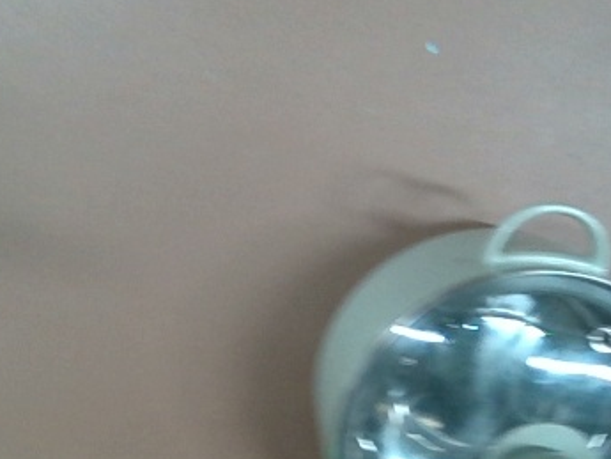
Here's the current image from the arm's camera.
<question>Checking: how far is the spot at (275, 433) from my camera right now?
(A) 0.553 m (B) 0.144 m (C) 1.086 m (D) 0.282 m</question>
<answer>A</answer>
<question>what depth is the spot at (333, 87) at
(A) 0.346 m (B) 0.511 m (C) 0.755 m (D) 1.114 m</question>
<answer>B</answer>
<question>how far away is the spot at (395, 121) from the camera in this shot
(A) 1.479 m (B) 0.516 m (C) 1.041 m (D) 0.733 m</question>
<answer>B</answer>
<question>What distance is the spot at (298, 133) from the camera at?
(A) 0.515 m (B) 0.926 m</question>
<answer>A</answer>
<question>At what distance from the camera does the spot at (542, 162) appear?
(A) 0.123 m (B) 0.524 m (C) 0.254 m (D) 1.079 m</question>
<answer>B</answer>
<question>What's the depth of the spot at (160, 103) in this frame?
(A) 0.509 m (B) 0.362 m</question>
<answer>A</answer>
